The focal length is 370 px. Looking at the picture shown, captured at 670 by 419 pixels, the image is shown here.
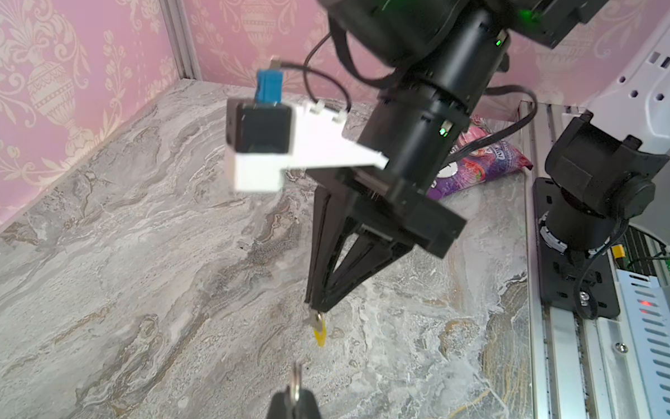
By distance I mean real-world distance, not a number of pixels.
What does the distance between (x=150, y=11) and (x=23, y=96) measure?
12.68 inches

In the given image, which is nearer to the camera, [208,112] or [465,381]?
[465,381]

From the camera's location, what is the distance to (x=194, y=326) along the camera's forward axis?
41.4 centimetres

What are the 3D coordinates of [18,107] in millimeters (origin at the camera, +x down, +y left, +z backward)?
(-148, 494, -528)

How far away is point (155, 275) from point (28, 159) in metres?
0.328

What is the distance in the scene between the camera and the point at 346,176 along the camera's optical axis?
24.0cm

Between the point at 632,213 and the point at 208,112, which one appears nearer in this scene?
the point at 632,213

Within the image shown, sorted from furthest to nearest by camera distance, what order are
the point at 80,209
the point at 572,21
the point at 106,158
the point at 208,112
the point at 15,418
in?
the point at 208,112 → the point at 106,158 → the point at 80,209 → the point at 15,418 → the point at 572,21

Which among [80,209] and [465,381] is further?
[80,209]

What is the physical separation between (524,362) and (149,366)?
379 mm

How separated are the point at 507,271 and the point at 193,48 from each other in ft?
2.559

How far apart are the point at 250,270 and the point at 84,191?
33.5 centimetres

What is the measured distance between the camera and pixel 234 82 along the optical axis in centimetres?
88.1

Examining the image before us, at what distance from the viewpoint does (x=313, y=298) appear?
0.871 feet

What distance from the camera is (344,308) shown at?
1.422 feet

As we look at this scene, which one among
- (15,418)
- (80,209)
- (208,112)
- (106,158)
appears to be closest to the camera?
(15,418)

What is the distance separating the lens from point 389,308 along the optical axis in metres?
0.432

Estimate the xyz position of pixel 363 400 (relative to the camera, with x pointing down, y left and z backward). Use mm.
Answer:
(168, -24, -367)

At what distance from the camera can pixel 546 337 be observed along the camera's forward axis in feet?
1.381

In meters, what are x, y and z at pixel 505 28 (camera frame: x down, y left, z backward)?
(-0.100, -0.098, -0.229)

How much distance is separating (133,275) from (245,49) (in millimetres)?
551

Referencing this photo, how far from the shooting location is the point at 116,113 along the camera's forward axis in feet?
2.330

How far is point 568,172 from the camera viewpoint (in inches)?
16.32
